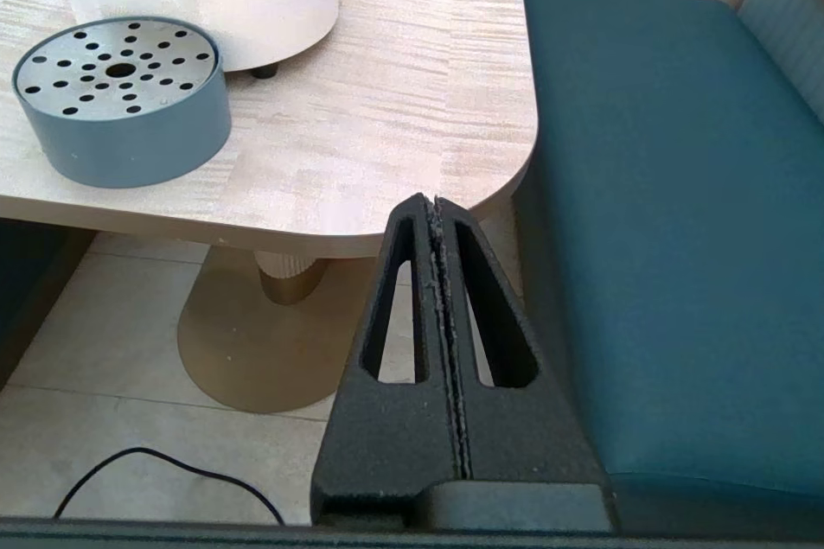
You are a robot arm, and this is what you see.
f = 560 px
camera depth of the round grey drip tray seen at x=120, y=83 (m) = 0.333
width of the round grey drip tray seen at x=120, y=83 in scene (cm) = 11.1
